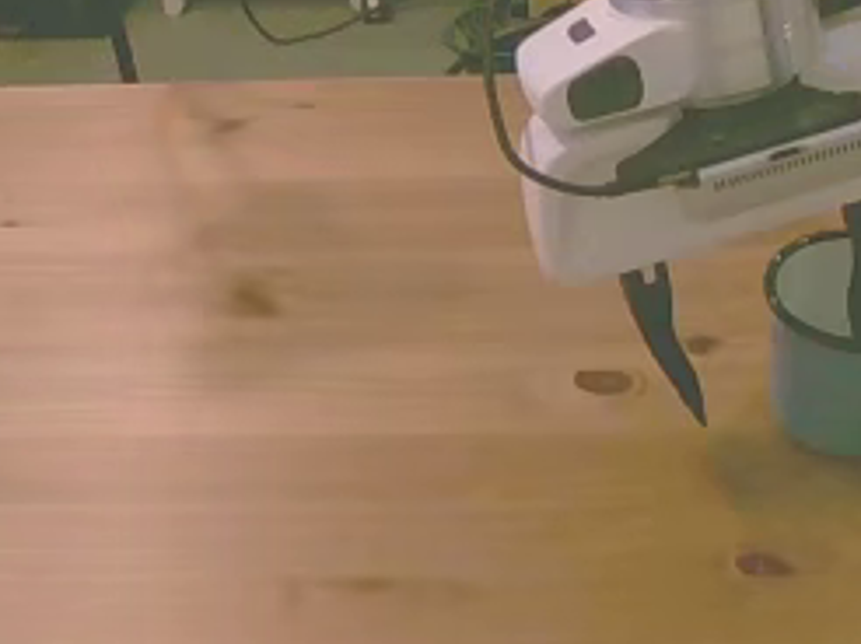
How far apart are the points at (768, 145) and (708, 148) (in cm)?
2.6
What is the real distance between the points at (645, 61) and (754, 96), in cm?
5.5
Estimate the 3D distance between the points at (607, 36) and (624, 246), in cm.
9.8
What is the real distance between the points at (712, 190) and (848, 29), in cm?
9.2
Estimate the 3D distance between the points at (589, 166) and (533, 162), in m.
0.027
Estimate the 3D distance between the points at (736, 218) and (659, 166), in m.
0.045
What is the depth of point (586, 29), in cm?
58.4
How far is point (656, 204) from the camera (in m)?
0.603
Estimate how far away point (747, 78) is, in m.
0.558
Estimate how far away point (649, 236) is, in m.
0.608
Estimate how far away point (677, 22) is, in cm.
54.9
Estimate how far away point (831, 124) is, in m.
0.603
